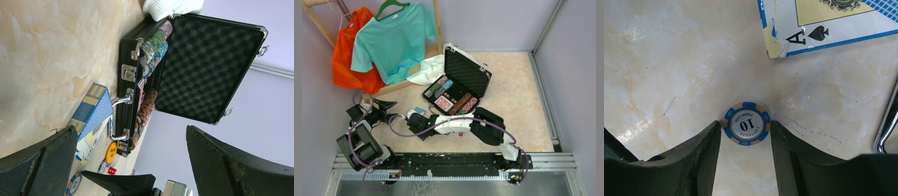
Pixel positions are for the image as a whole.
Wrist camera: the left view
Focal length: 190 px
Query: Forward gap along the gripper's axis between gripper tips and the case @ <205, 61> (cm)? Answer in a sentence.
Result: To be level with the case @ <205, 61>, the gripper must still advance 32 centimeters.
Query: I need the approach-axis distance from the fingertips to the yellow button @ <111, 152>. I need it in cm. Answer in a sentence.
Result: The fingertips would come level with the yellow button @ <111, 152> after a forward move of 11 centimeters.
